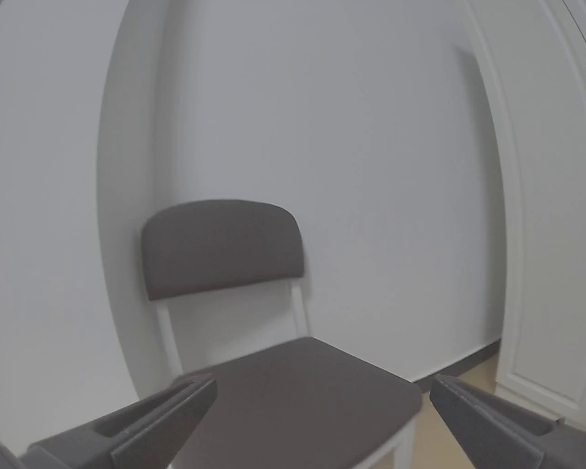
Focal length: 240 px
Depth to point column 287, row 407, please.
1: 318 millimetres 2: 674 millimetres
1
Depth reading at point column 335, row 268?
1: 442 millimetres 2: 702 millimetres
2
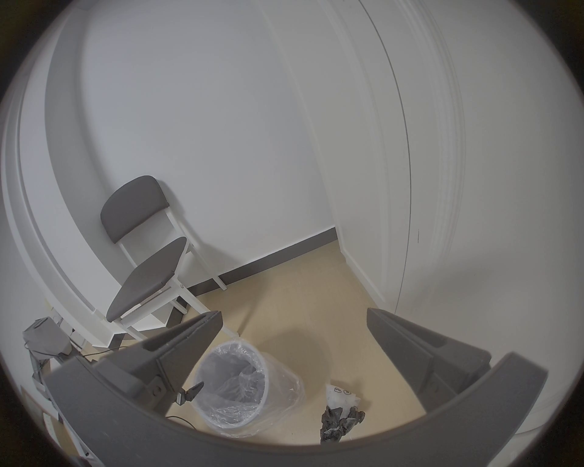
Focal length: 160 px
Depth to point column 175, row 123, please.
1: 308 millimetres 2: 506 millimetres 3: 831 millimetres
2
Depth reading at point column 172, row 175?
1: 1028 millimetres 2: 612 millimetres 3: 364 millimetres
2
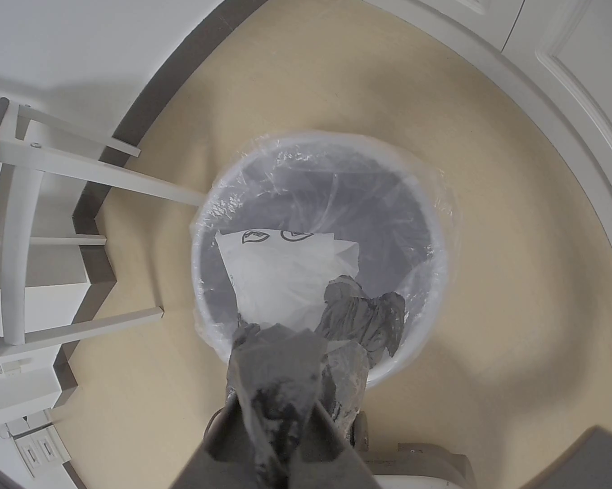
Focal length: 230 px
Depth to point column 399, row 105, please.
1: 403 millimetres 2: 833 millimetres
1
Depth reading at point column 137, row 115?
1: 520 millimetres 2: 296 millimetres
1
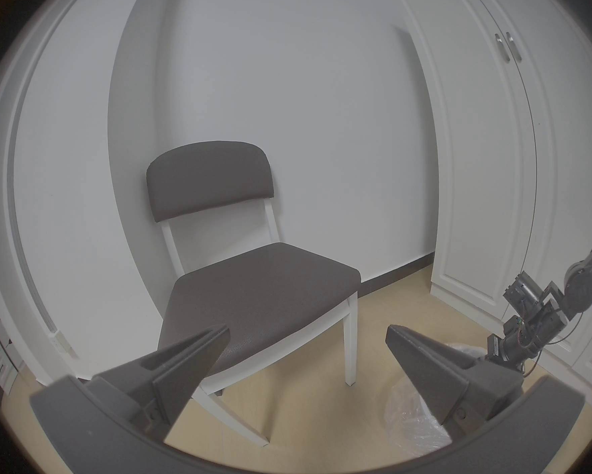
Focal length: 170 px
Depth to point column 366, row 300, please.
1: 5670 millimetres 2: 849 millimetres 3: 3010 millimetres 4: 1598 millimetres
2
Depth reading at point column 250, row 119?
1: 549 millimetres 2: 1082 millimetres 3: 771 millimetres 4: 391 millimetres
1
